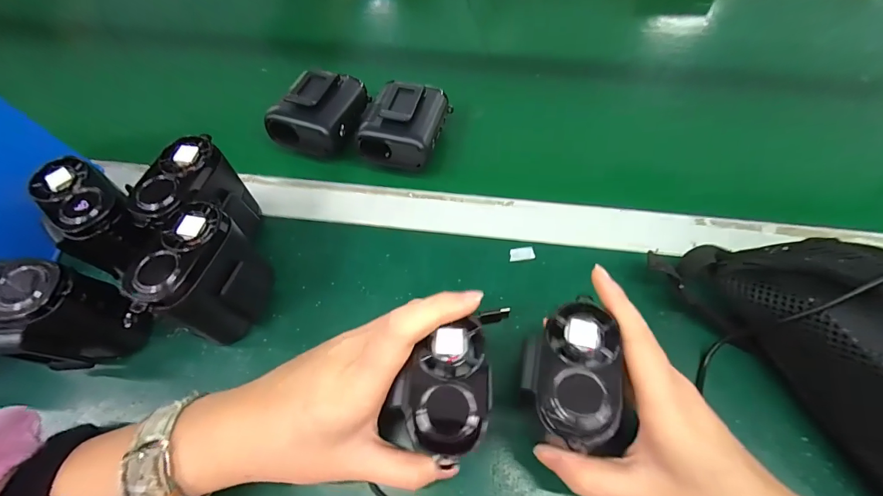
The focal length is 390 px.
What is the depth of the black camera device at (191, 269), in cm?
25.4
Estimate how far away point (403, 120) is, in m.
0.330
